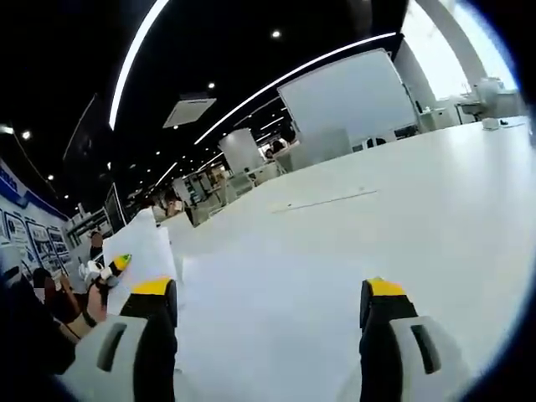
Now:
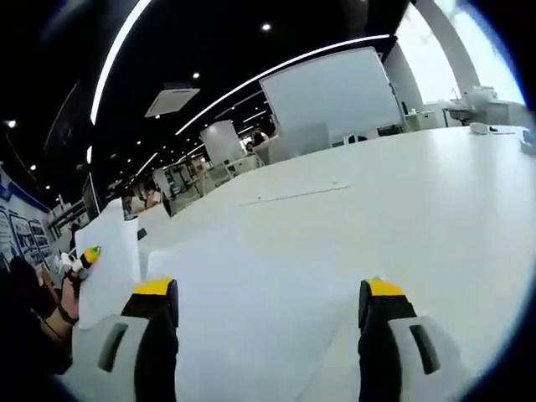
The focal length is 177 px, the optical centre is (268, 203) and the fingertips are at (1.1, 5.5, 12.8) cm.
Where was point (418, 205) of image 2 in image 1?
[436, 206]
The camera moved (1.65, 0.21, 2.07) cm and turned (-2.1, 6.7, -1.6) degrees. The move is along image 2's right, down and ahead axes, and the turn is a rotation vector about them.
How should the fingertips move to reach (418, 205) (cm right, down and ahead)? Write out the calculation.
Match in image 1: (436, 206)
Lens distortion: too large to triangulate
Estimated depth: about 17.3 cm
Right of the camera: about 20.1 cm
Down from the camera: about 0.3 cm
From the fingertips = (right, down, depth) - fingertips = (20.1, 0.3, 17.3) - (1.1, 5.5, 12.8) = (19.0, -5.2, 4.5) cm
Between the fingers? no
